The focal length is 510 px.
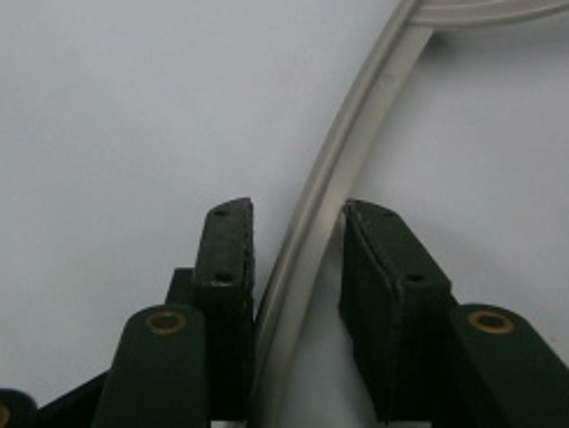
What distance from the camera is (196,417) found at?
0.168 feet

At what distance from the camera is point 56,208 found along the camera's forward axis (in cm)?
12.3

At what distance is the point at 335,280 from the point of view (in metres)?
0.10

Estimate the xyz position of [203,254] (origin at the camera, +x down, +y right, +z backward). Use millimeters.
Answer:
(6, -13, -78)

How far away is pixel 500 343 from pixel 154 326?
44 millimetres

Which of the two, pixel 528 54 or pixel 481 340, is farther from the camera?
pixel 528 54

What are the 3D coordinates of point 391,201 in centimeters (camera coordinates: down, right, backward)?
(-0.3, 2.3, -11.2)

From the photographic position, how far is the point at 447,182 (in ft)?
0.38

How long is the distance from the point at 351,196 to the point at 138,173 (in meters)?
0.05

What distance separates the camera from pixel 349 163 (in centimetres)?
9.5

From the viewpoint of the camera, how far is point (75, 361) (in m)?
0.11

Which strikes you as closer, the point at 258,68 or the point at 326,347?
the point at 326,347

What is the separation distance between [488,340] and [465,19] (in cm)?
6.4

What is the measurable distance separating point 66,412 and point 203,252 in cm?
2.9

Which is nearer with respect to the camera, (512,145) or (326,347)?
(326,347)

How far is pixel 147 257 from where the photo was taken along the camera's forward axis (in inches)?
4.61

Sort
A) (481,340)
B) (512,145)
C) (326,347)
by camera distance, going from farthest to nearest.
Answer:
(512,145), (326,347), (481,340)

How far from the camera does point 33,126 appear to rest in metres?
0.13

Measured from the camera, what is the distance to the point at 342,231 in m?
0.10

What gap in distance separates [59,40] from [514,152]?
12.3 cm

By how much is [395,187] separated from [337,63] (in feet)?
0.12

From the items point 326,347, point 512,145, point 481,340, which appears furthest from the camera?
point 512,145

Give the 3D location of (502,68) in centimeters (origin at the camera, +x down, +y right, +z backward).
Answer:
(-3.5, 5.2, -12.4)
